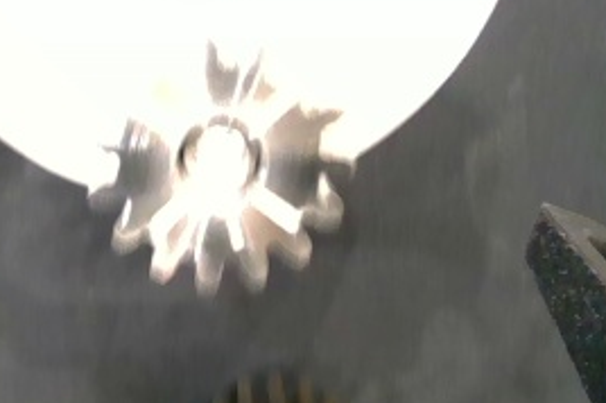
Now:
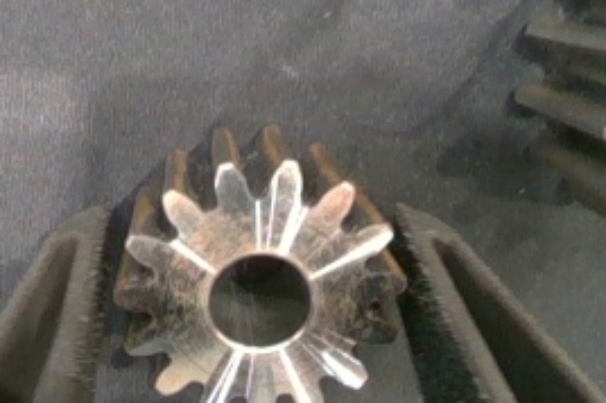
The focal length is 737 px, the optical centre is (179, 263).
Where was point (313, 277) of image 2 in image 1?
out of view
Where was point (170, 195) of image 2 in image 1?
out of view
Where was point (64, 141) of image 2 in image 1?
[178, 351]
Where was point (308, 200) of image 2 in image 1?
out of view
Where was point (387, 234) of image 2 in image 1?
out of view
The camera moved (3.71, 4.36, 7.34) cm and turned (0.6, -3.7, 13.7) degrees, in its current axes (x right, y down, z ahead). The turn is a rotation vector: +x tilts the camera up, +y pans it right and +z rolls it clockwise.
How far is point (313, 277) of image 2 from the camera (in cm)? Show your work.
Match in image 1: out of view, so can't triangulate
Depth ≈ 10.2 cm
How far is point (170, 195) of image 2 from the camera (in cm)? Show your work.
Match in image 1: out of view, so can't triangulate
Depth ≈ 9.9 cm
